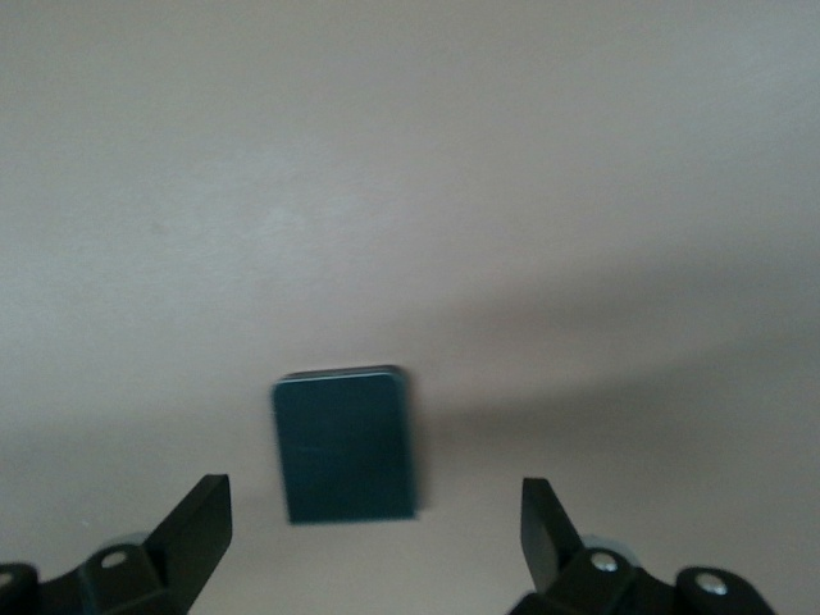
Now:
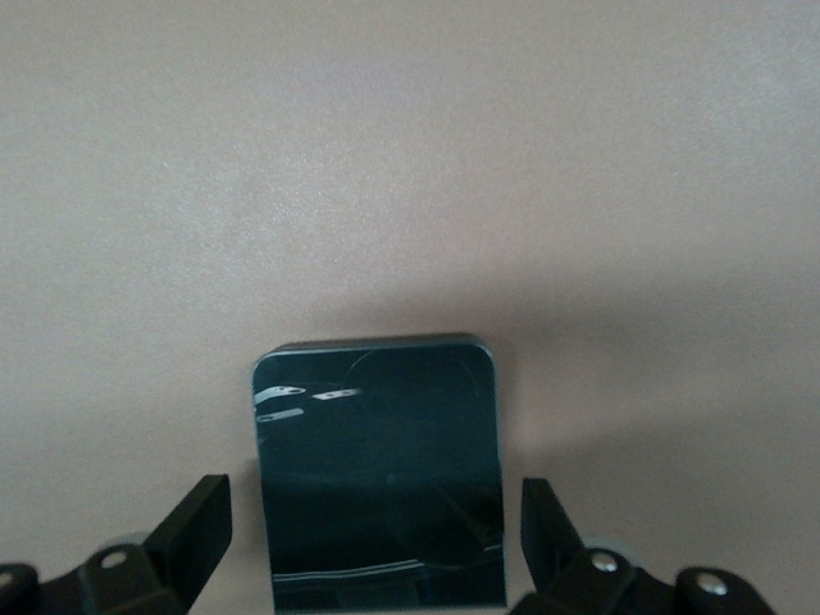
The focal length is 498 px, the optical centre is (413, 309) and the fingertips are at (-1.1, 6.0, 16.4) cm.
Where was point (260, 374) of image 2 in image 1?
[274, 395]
